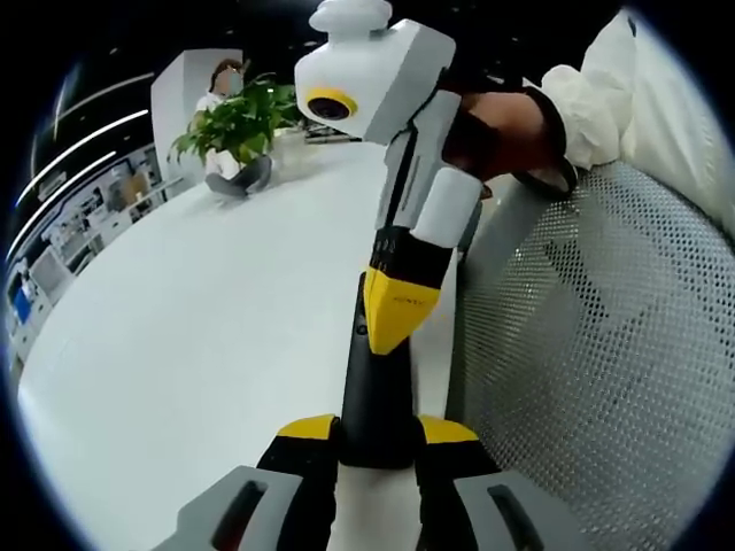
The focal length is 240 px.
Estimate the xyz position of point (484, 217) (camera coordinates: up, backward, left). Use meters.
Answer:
(0.074, -0.211, -0.101)

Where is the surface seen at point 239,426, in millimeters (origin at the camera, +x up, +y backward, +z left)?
(-83, -117, 88)

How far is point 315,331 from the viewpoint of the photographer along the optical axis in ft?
0.583

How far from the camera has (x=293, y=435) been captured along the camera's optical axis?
81 mm

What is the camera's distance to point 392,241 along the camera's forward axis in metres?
0.101

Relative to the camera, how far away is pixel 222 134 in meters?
0.409

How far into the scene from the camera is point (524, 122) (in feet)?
0.268

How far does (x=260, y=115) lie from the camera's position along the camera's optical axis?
1.355 ft

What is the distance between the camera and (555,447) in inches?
3.10

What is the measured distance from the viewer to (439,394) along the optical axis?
0.135 meters

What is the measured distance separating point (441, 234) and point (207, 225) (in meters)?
0.461

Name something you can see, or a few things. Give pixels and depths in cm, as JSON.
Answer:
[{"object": "remote", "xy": [370, 396], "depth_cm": 11.2}, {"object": "white worktop", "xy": [196, 332], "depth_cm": 17.3}]

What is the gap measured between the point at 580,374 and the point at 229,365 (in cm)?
22.4

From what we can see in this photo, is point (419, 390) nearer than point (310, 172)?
Yes

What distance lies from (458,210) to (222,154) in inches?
27.03

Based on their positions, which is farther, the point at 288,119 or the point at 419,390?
the point at 288,119

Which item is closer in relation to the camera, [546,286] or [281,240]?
[546,286]

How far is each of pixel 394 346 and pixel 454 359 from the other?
0.239 feet
